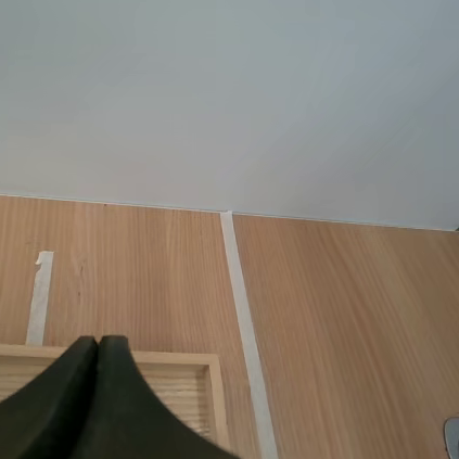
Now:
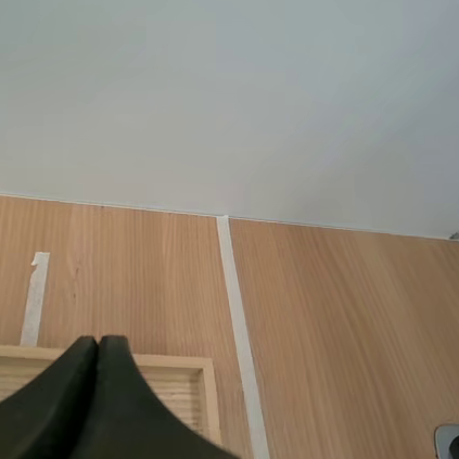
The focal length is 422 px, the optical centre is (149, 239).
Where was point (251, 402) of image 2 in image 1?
[257, 397]
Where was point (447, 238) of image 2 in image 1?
[454, 230]
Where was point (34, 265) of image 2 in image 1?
[38, 264]
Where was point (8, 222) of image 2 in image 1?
[11, 222]
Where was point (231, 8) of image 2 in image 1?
[231, 1]
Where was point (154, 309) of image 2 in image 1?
[159, 306]
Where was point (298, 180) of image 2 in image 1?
[302, 174]
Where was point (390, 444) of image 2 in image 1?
[398, 438]
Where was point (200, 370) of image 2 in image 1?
[206, 366]
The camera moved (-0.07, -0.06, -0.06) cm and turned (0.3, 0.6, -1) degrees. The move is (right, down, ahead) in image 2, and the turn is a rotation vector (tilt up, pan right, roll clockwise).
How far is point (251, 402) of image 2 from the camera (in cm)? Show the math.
In image 1: (257, 397)
Lens distortion: small
With the camera's turn undone = (257, 397) rotated by (-0.3, -0.6, 1) degrees = (250, 401)
Parallax in x = 250 - 251 = -1 px, too small to triangulate
Depth by eye: about 30.7 cm
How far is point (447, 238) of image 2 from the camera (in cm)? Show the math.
In image 1: (454, 230)
Lens distortion: too large to triangulate
Depth by eye: about 45.1 cm
